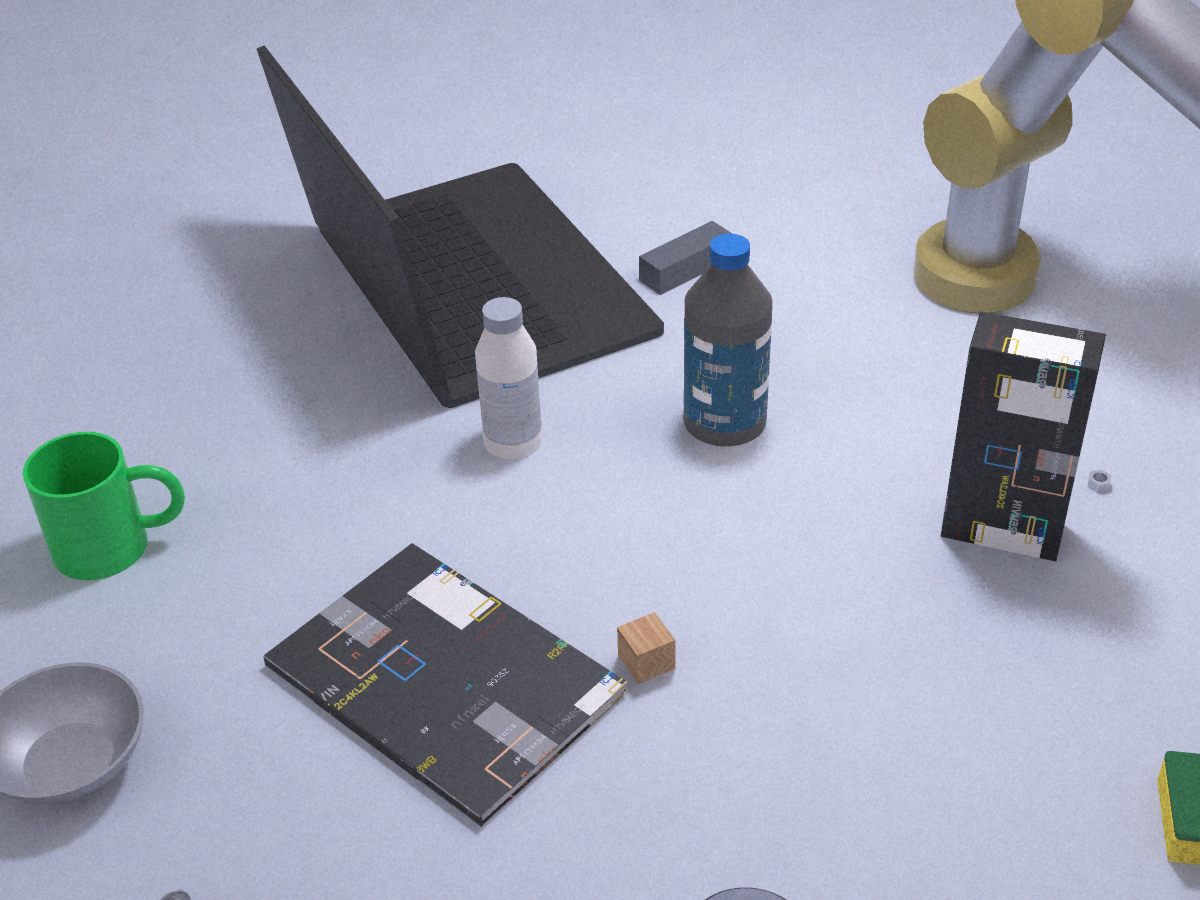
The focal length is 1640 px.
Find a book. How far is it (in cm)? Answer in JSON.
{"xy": [446, 681], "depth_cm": 113.1}
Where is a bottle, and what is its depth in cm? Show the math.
Location: (508, 382)
Opposite edges: (478, 380), (537, 375)
Size in the image = √((537 - 478)² + (380 - 375)²) = 59 px
Physical size ≈ 4.6 cm
Depth = focal length × physical size / size in the image = 1640 × 4.6 / 59 = 127.9 cm
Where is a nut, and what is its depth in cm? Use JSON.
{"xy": [1097, 478], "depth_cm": 127.8}
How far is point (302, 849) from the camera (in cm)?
104.4
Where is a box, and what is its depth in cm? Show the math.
Location: (1020, 433)
Opposite edges: (958, 423), (1081, 447)
Size in the image = √((1081 - 958)² + (447 - 423)²) = 125 px
Physical size ≈ 8.6 cm
Depth = focal length × physical size / size in the image = 1640 × 8.6 / 125 = 112.8 cm
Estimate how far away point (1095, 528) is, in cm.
124.0
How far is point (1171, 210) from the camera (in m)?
1.556
